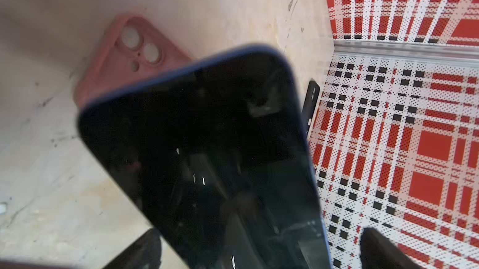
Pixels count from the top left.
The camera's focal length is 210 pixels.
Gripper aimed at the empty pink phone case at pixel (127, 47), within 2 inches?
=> no
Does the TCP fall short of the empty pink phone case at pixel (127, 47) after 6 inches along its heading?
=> no
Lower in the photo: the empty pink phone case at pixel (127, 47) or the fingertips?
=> the fingertips
